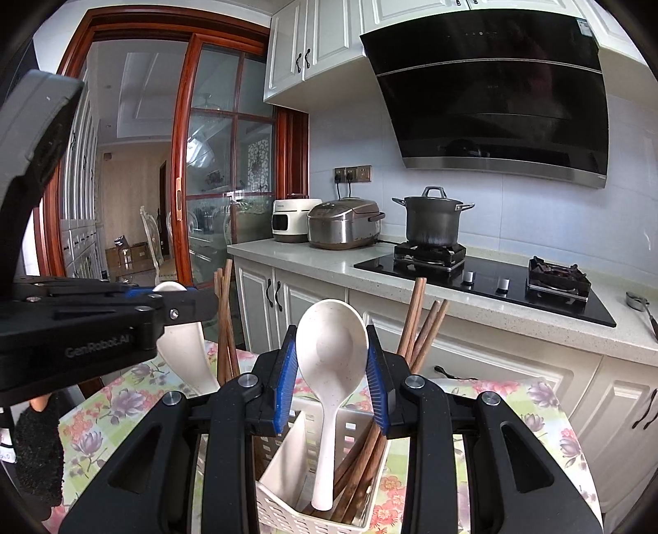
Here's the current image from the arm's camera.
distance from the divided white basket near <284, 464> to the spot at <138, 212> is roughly 5897 millimeters
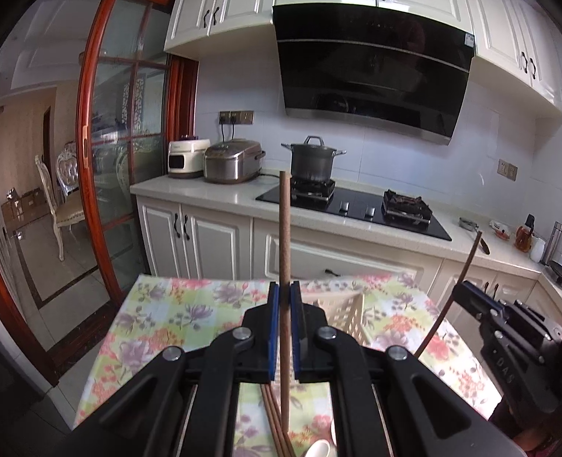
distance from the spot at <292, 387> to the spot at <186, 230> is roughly 907 millimeters
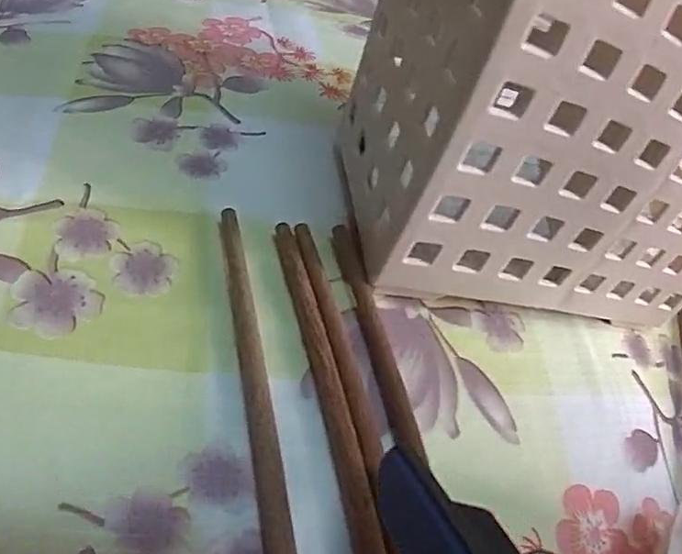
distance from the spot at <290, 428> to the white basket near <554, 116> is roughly 103 millimeters
